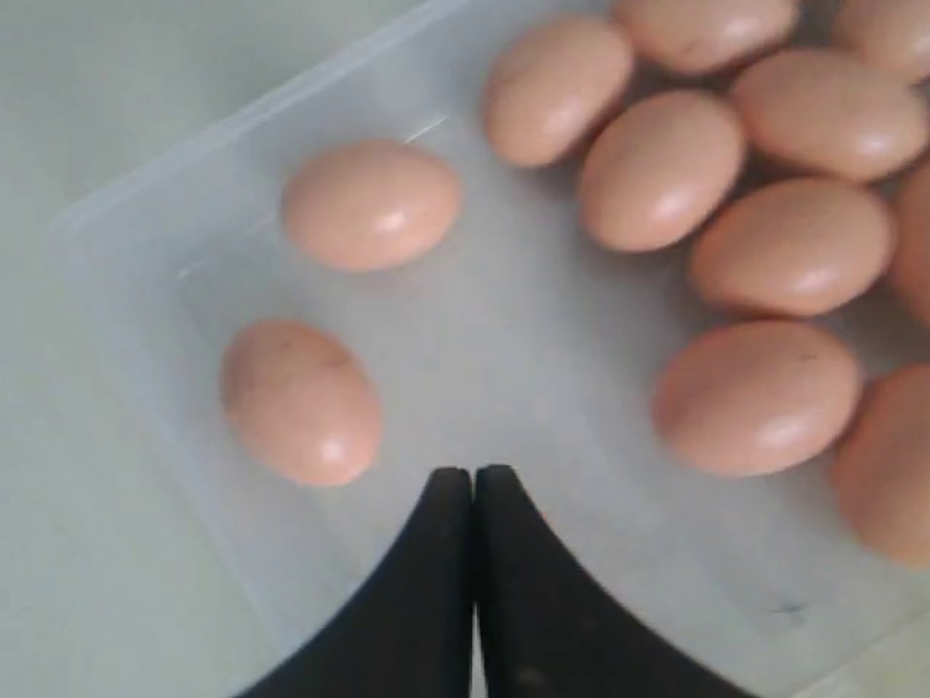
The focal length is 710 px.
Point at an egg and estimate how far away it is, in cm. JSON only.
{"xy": [301, 407], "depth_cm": 20.5}
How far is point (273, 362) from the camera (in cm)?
21.1
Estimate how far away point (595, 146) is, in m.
0.226
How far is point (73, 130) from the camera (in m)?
0.273
